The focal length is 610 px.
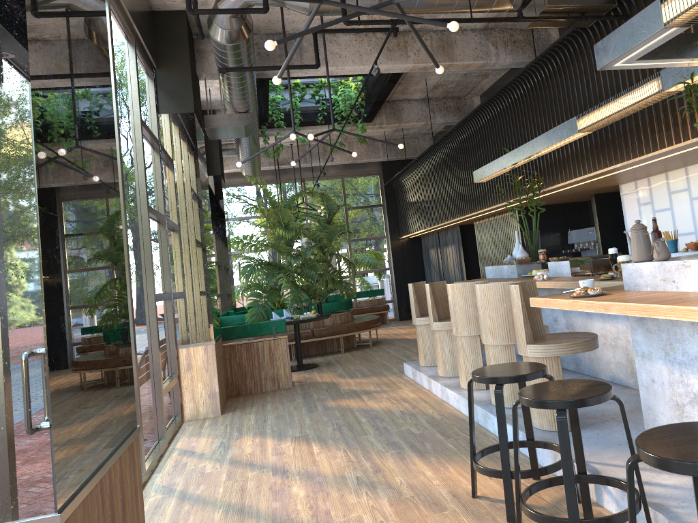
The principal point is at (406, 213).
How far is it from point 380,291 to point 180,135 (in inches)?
357

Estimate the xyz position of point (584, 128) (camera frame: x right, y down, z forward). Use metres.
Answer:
(1.53, -0.73, 5.22)

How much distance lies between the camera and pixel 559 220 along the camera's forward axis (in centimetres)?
955

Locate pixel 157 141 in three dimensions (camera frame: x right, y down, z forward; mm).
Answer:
(-2632, -760, 6395)

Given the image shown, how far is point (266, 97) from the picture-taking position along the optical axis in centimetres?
897

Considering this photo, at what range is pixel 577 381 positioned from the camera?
2847mm

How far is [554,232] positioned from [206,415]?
573cm

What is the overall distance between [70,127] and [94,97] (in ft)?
1.34

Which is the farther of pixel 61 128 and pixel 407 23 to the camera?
pixel 407 23

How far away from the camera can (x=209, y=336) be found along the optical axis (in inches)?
253

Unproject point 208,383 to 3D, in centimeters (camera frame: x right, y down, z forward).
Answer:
(-209, 179, 637)

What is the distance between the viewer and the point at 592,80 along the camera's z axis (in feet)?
20.1

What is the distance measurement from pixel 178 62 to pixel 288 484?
471cm

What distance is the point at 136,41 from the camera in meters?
5.70

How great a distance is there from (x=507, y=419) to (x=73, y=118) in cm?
346

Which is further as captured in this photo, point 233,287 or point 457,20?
point 233,287

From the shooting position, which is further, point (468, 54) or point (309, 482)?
point (468, 54)

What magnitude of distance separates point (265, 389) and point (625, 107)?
5335 millimetres

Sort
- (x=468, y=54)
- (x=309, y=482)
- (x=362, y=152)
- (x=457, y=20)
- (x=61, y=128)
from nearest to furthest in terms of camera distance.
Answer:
(x=61, y=128), (x=309, y=482), (x=457, y=20), (x=468, y=54), (x=362, y=152)

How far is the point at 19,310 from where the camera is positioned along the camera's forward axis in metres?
1.66

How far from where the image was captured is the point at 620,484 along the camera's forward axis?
277 cm

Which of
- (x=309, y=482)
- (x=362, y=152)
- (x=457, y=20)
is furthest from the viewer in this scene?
(x=362, y=152)

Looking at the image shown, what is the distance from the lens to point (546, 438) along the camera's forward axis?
3.82 m
